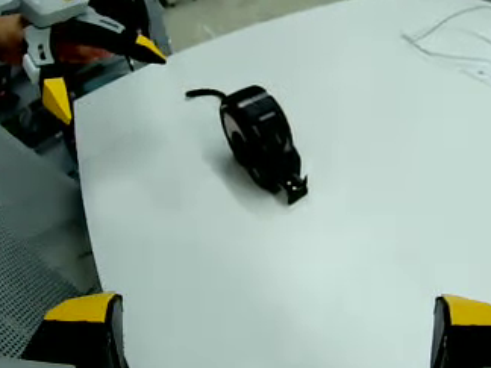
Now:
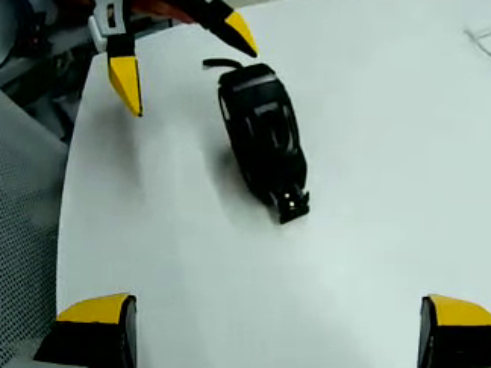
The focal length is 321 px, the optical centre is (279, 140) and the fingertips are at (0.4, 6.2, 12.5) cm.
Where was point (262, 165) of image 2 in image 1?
[268, 161]
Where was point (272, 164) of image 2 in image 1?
[274, 160]
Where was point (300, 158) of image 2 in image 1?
[294, 153]
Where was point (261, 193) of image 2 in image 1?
[268, 184]
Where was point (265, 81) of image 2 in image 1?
[262, 97]
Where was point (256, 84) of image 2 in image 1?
[256, 100]
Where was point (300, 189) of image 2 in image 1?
[298, 176]
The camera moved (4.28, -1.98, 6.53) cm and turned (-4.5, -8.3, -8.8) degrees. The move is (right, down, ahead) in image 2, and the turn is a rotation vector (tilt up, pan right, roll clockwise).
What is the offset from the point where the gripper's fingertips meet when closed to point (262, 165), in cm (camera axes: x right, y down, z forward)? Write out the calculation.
Same point in image 1: (268, 161)
Lens distortion: small
Without the rotation = (268, 161) rotated by (4.5, 8.3, 8.8) degrees = (313, 138)
Shift in x = 313 - 262 = 51 px
Pixels from centre = 313 - 279 = 34 px
Depth = (focal length * move right - pixels from centre * move ahead) / shift = (321 * 4.28 - 34 * 6.53) / 51 = (1373.88 - 222.02) / 51 = 1151.86 / 51 = 22.6 cm
Right of the camera = (x - centre x) * depth / focal length = (262 - 279) * 22.6 / 321 = -1.2 cm
Down from the camera = (y - centre y) * depth / focal length = (165 - 140) * 22.6 / 321 = 1.8 cm
From the fingertips = (right, down, depth) - fingertips = (-1.2, 1.8, 22.6) - (0.4, 6.2, 12.5) = (-1.6, -4.4, 10.1) cm
Would the fingertips close on that exact spot? no
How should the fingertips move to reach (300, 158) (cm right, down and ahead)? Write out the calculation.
Same point in image 1: (294, 153)
Lens distortion: small
Without the rotation = (294, 153) rotated by (4.5, 8.3, 8.8) degrees = (341, 134)
Shift in x = 341 - 300 = 41 px
Pixels from centre = 341 - 279 = 62 px
Depth = (focal length * move right - pixels from centre * move ahead) / shift = (321 * 4.28 - 62 * 6.53) / 41 = (1373.88 - 404.86) / 41 = 969.02 / 41 = 23.6 cm
Right of the camera = (x - centre x) * depth / focal length = (300 - 279) * 23.6 / 321 = 1.5 cm
Down from the camera = (y - centre y) * depth / focal length = (158 - 140) * 23.6 / 321 = 1.3 cm
From the fingertips = (right, down, depth) - fingertips = (1.5, 1.3, 23.6) - (0.4, 6.2, 12.5) = (1.1, -4.9, 11.1) cm
Would the fingertips close on that exact spot? no
